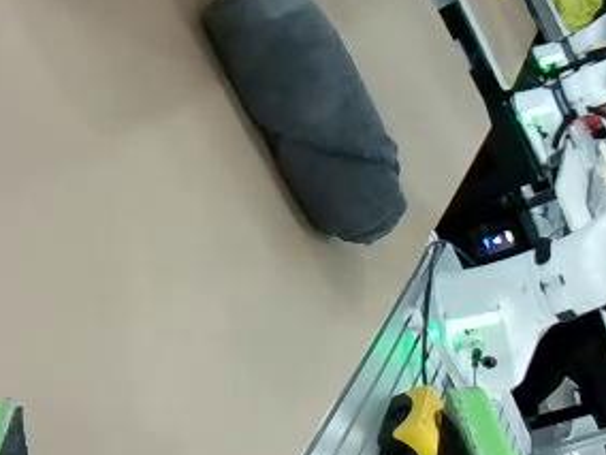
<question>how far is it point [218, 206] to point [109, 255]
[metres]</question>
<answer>~0.109 metres</answer>
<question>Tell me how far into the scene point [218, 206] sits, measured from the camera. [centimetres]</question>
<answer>~47.8 centimetres</answer>
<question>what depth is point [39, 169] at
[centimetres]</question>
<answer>~36.0 centimetres</answer>
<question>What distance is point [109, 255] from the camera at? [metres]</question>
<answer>~0.382 metres</answer>
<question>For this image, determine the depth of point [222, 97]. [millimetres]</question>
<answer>~528 millimetres</answer>
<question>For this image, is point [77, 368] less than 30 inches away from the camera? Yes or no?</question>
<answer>yes</answer>
